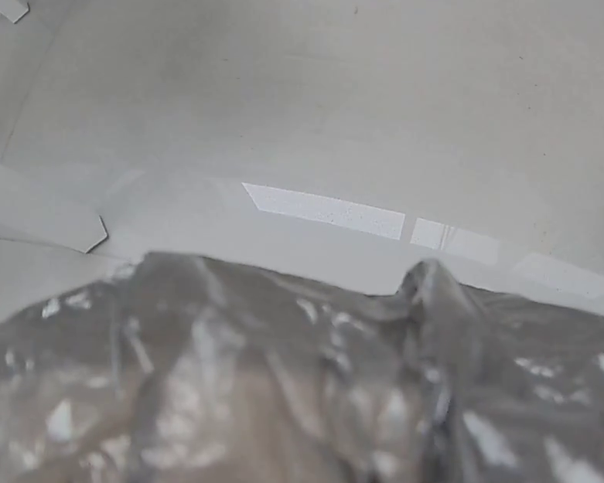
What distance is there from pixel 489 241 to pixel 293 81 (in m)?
0.19

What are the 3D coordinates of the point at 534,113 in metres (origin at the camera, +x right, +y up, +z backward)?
(0.174, 0.107, -0.292)

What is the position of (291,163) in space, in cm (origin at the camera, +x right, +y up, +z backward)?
(-0.8, 5.8, -30.9)

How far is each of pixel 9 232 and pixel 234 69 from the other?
0.843ft

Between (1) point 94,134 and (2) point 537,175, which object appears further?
(1) point 94,134

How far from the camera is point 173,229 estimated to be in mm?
310

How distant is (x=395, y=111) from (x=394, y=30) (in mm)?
82

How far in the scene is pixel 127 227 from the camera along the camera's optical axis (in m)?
0.32

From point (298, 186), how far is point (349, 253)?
6.3cm

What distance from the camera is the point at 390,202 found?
0.29 m

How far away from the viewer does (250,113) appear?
1.075 feet

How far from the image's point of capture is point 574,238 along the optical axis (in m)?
0.26

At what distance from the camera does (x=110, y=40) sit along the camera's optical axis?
385 millimetres

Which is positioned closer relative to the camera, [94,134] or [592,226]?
[592,226]

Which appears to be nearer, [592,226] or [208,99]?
[592,226]

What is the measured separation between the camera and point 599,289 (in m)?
0.25

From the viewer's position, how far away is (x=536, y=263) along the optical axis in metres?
0.26

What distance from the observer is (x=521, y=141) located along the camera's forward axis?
28.7cm

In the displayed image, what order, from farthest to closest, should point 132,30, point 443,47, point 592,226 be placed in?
point 132,30
point 443,47
point 592,226

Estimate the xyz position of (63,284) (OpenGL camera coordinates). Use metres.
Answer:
(-0.203, -0.026, -0.315)

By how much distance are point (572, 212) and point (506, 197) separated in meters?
0.05

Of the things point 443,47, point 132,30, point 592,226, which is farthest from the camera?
point 132,30

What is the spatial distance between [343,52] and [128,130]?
18.8cm
